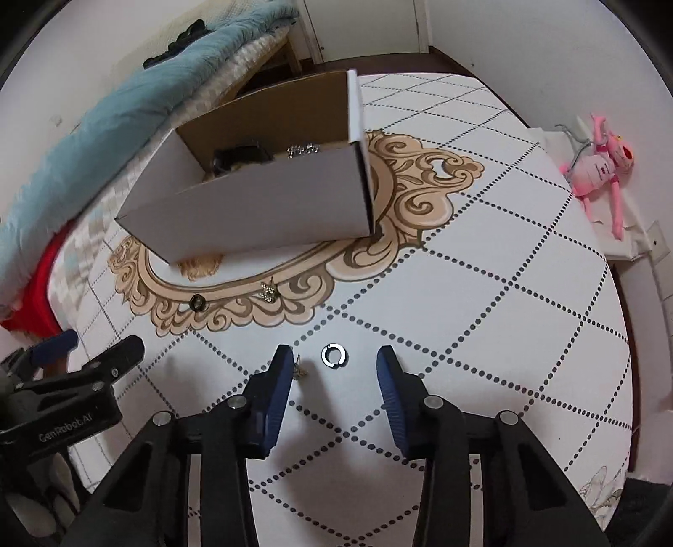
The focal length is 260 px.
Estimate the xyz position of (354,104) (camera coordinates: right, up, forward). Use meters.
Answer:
(0.011, 0.098, 0.115)

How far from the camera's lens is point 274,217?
0.144m

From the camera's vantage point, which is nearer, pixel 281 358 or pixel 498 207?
pixel 281 358

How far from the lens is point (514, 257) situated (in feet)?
0.437

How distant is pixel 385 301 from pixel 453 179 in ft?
0.361

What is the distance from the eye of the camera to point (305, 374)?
5.24 inches

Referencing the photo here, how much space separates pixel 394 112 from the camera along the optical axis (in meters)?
0.221

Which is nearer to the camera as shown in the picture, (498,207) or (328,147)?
(498,207)

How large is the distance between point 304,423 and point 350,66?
2020 millimetres

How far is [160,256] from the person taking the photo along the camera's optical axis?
0.178 metres

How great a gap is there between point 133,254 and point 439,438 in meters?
0.306

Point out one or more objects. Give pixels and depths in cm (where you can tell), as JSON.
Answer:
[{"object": "table", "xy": [483, 315], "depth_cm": 12.5}, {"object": "small silver open ring", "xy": [334, 354]}, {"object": "sparkly silver earring", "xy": [268, 290], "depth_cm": 15.8}, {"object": "white cardboard box", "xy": [269, 210], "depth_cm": 13.8}, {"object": "pink plush toy", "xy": [602, 166]}, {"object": "dark round ring", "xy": [197, 302]}]

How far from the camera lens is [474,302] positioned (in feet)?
0.424

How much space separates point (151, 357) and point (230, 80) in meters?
0.830

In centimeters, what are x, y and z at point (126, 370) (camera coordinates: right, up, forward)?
(-12.1, -4.9, 10.9)

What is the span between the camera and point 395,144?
196 millimetres

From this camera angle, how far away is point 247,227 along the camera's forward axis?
15.1 cm

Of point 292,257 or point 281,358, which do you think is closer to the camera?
point 281,358
